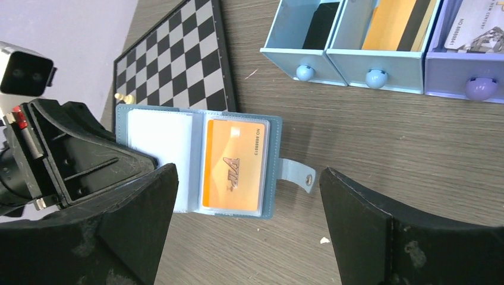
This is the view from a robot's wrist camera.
If things can only be pushed rightward in the camera's view, which of the tan credit card located at column 235, row 138 or the pale whitish card located at column 476, row 32 should be pushed to widen the gap between them?
the pale whitish card
Held up as a printed transparency and seen from its reverse side, which side of the tan credit card located at column 235, row 138 would the pale whitish card located at column 476, row 32 be on, left or right?
left
When a scanner sweeps this picture from top to bottom, does it reach the pale whitish card located at column 476, row 32 earlier than the tan credit card located at column 235, row 138?
yes
